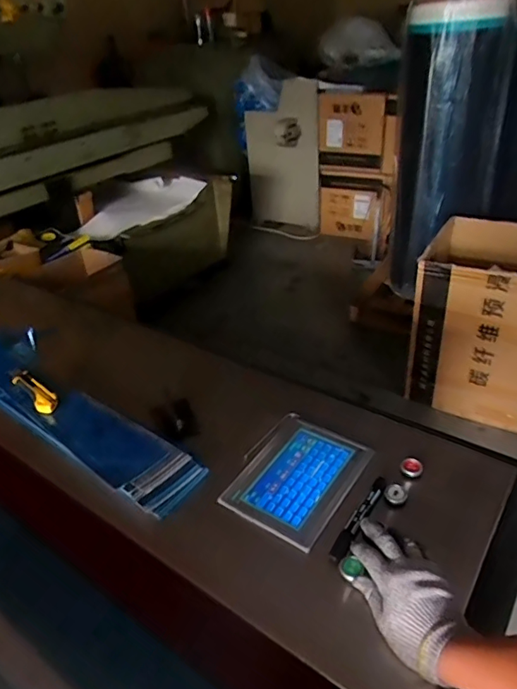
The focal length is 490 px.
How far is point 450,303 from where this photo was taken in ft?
5.432

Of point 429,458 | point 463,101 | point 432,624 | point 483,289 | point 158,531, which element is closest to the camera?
point 432,624

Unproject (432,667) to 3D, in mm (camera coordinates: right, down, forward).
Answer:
(163, 303, 463)

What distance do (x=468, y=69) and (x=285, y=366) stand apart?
1.300 m

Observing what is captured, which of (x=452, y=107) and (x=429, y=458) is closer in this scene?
(x=429, y=458)

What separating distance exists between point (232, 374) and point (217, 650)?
1.596 feet

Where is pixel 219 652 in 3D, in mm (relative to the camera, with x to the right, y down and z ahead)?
(-41, 324, 520)

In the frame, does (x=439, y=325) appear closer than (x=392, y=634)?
No

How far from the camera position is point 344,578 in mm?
567

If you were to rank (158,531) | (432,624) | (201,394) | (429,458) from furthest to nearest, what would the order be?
(201,394) > (429,458) > (158,531) > (432,624)

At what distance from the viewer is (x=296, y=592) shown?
0.555 m

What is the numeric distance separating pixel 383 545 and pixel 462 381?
1389mm

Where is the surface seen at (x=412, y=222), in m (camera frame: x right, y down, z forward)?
(0.721, -0.573, 2.310)

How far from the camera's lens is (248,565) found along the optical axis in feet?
1.926

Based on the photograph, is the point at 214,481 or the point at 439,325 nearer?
the point at 214,481

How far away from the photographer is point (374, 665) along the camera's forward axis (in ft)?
1.643

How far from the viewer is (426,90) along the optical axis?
2111 mm

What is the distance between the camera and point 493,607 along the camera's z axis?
0.662 metres

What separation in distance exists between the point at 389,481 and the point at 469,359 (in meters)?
1.223

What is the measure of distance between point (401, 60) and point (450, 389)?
1.504m

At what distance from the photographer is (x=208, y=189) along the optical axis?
9.215ft

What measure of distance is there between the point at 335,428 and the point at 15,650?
1.719ft

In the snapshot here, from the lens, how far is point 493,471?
0.729 metres
